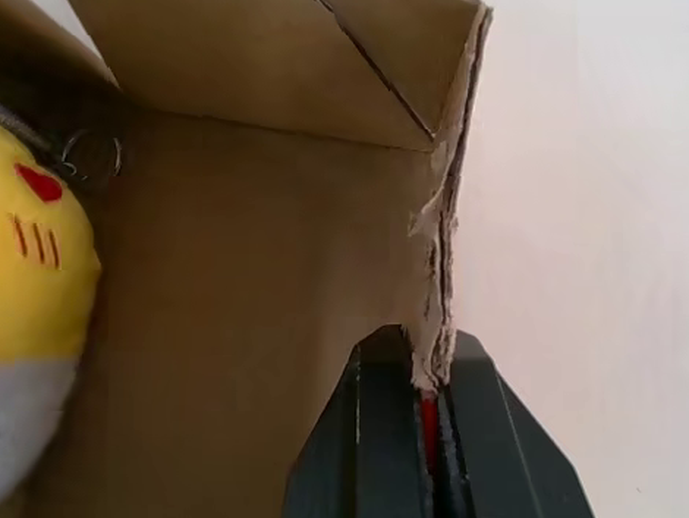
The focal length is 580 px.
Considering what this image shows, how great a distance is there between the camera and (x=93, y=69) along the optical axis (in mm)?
141

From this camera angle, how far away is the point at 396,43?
0.331ft

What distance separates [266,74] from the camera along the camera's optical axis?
125mm

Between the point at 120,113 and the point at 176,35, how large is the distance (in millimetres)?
38

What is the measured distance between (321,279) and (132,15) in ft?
0.218

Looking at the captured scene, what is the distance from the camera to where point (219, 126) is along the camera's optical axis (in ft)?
0.484

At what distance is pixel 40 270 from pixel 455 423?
0.094m

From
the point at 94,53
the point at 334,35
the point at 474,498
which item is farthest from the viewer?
the point at 94,53

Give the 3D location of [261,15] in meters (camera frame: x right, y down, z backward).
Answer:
(-0.015, -0.044, -0.107)

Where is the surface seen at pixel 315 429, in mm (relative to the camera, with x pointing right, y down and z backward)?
(-3, 20, -65)

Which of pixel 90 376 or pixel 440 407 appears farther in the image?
pixel 90 376

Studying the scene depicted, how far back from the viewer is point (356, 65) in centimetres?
11.1

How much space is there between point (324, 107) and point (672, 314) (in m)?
0.101

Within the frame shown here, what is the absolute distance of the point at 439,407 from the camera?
0.216 feet

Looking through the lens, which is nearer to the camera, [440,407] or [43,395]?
[440,407]

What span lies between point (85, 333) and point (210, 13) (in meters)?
0.076

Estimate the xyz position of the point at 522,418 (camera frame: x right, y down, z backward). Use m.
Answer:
(0.020, 0.018, -0.064)

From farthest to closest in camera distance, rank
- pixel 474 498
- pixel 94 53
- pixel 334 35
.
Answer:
pixel 94 53 > pixel 334 35 > pixel 474 498

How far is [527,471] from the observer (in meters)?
0.059

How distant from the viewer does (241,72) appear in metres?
0.127

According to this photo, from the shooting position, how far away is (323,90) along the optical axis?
0.123m

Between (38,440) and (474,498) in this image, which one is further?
(38,440)

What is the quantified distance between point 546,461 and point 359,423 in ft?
0.068
